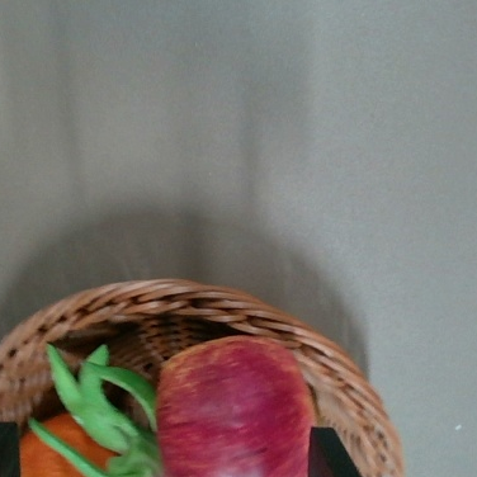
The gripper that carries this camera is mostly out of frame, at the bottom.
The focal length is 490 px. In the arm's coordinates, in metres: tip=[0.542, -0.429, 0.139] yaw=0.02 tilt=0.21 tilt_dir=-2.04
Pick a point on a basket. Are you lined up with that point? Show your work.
Basket: pixel (147, 334)
Going straight down, the gripper lands at: (177, 402)
Error right in the image ≈ -0.025 m
Error up in the image ≈ 0.000 m
Image right, in the arm's axes = (cos(yaw), sin(yaw)) = (cos(0.02), sin(0.02)) = (1.000, 0.020)
Image up, in the arm's axes = (-sin(yaw), cos(yaw)) = (-0.020, 1.000)
Move = error right × image right + error up × image up = -0.025 × (1.000, 0.020) + 0.000 × (-0.020, 1.000) = (-0.025, -0.001) m
New position = tip + move = (0.542, -0.429) + (-0.025, -0.001) = (0.517, -0.430) m
Distance to move = √((-0.025)² + (-0.001)²) = 0.025 m
Lined up (within 0.02 m)? 0.025 ≥ 0.02, so no
